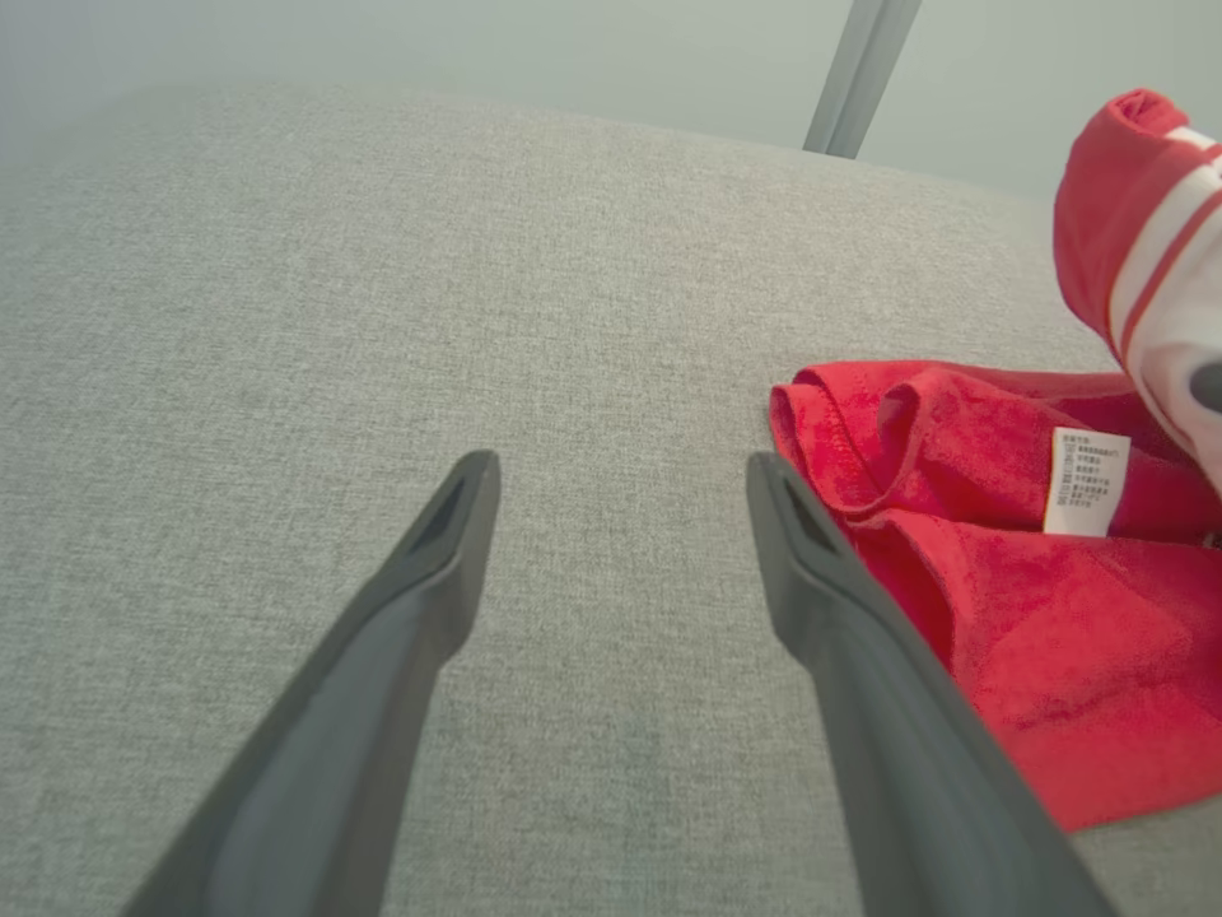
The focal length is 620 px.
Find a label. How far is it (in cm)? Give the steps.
Pixel: (1087, 454)
Edge pixels: (1081, 535), (1092, 431)
Apparent size = sqrt((1092 - 1081)**2 + (535 - 431)**2) = 105 px
Actual size ~ 3.2 cm
Distance = focal length * actual size / apparent size = 620 * 3.2 / 105 = 18.9 cm
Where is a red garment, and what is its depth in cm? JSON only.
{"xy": [1109, 638], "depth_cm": 16.1}
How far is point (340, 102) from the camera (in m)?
0.37
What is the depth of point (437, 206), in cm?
28.1
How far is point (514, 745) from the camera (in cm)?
13.9
